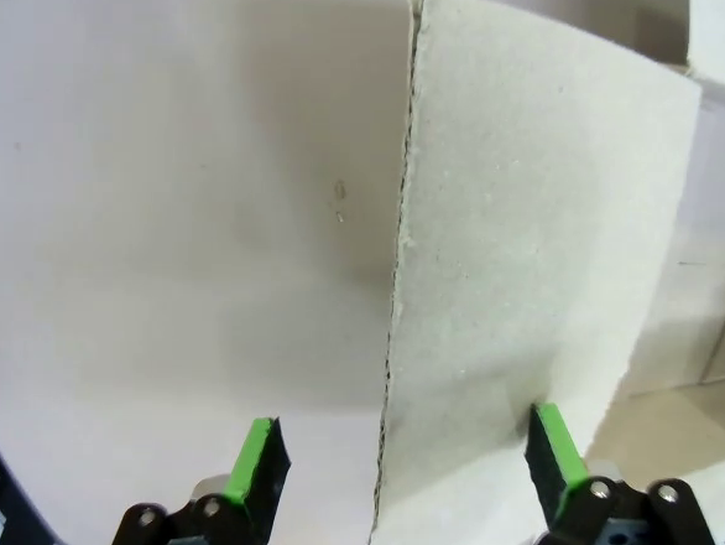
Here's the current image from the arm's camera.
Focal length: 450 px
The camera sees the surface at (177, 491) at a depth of 33.0 centimeters.
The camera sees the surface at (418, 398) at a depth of 12.0 centimeters.
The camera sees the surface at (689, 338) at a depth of 30.6 centimeters.
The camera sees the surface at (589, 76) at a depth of 9.3 centimeters.
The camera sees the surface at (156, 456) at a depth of 30.9 centimeters.
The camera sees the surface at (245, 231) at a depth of 23.6 centimeters.
